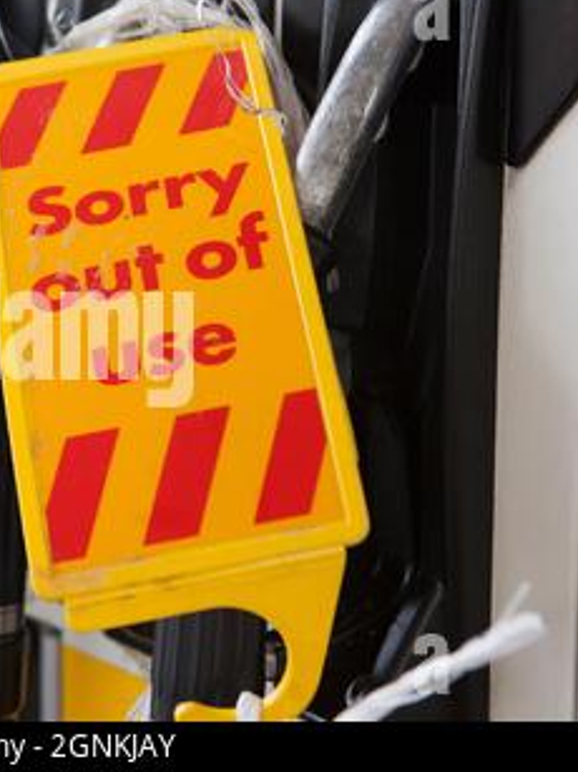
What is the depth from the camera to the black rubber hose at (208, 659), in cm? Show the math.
Edges: (150, 664), (266, 664)
Real size across the line of sight ≈ 4.2 cm
Size in the image = 266 − 150 = 116 px
Focal length ≈ 1720 px
Depth = focal length × real size / size in the image = 1720 × 4.2 / 116 = 62.3 cm
